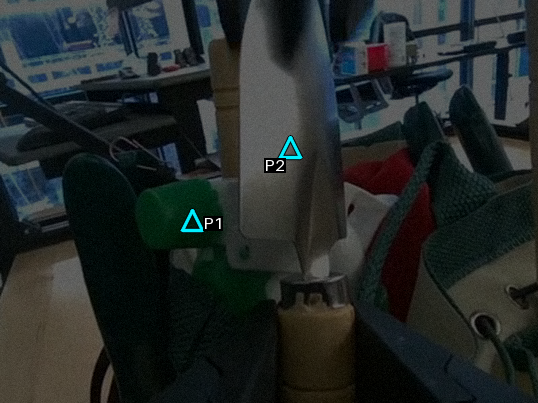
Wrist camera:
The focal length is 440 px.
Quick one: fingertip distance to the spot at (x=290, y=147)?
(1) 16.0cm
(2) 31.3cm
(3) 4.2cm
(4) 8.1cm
(3) 4.2cm
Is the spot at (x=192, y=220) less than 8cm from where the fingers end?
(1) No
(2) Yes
(2) Yes
